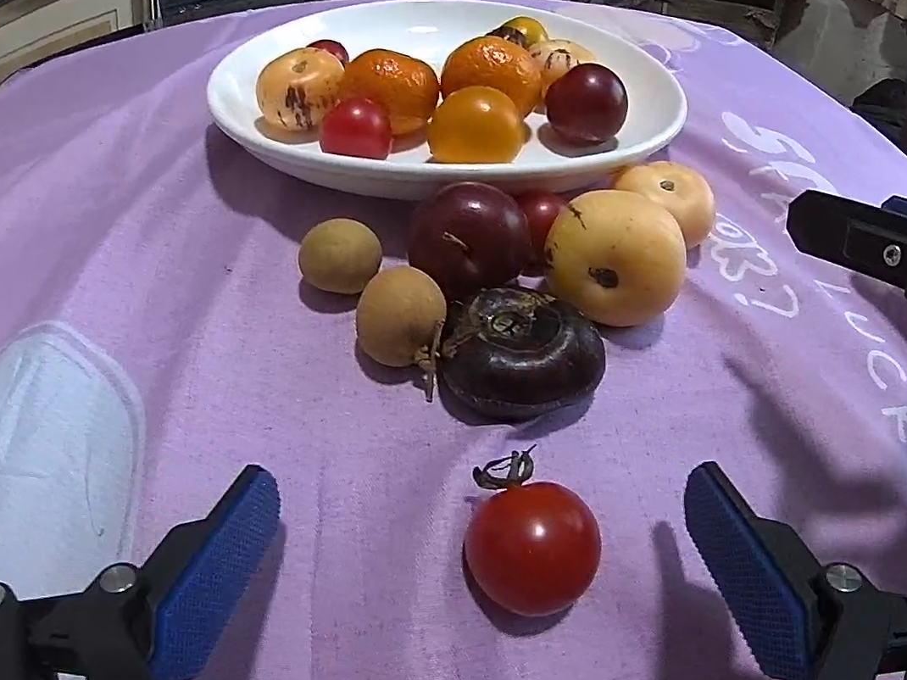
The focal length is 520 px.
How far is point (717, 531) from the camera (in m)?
0.10
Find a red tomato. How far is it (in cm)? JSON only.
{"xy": [532, 548], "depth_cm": 10.1}
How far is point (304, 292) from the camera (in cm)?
17.7
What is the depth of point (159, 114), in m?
0.26
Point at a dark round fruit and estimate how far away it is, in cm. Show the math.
Pixel: (521, 353)
Endpoints: (440, 348), (605, 363)
Size in pixels = √((605 - 440)² + (363 - 348)²) = 166 px
Real size ≈ 4.7 cm
Depth = focal length × real size / size in pixels = 520 × 4.7 / 166 = 14.7 cm
